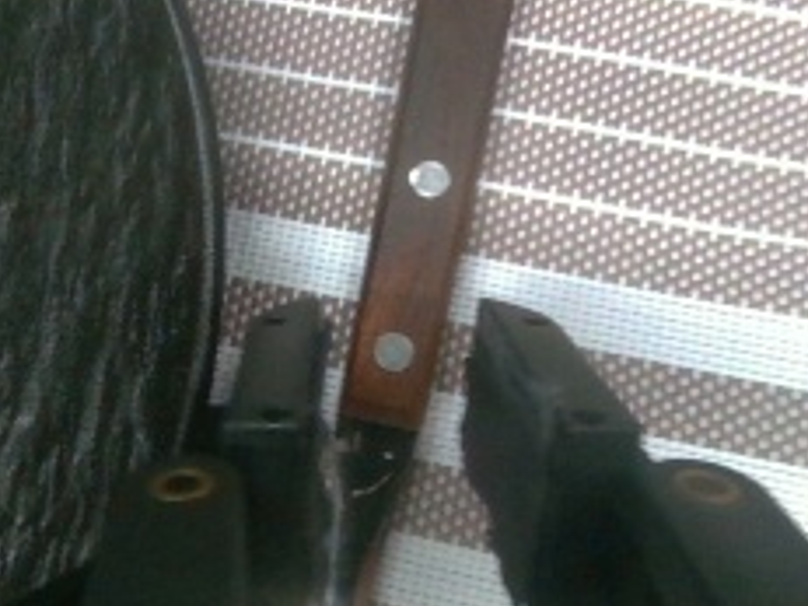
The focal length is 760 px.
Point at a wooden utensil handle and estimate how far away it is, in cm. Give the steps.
Location: (442, 61)
Edges: (390, 152), (476, 170)
Apparent span = √((476 − 390)² + (170 − 152)²) = 88 px
Actual span ≈ 1.4 cm
Distance from the camera = focal length × actual span / apparent span = 760 × 1.4 / 88 = 12.1 cm
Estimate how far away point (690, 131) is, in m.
0.124
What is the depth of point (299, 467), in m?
0.075
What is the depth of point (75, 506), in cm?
10.4
